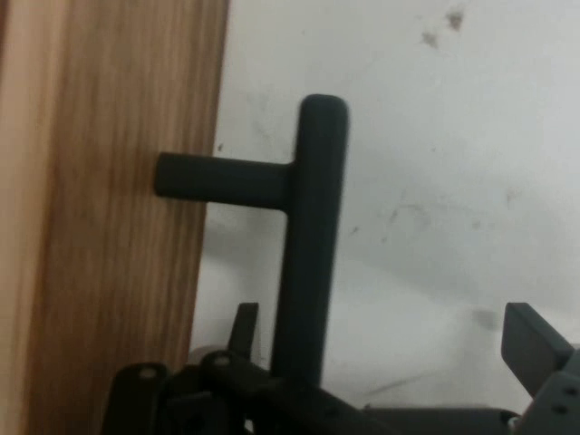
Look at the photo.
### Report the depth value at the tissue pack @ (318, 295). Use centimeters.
can't see any tissue pack

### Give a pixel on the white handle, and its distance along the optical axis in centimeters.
not found

